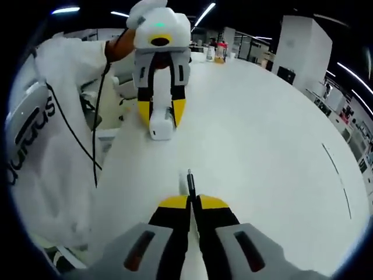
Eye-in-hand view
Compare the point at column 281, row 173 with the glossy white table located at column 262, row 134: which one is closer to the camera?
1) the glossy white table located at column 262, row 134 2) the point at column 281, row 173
2) the point at column 281, row 173
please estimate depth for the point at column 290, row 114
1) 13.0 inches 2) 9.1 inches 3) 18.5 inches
1) 13.0 inches
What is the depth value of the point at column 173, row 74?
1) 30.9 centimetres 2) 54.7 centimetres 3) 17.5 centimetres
3) 17.5 centimetres
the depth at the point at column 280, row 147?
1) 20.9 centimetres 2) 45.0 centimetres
1) 20.9 centimetres
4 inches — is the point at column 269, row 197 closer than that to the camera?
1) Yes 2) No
2) No
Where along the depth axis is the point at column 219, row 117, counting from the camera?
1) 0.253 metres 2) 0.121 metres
1) 0.253 metres
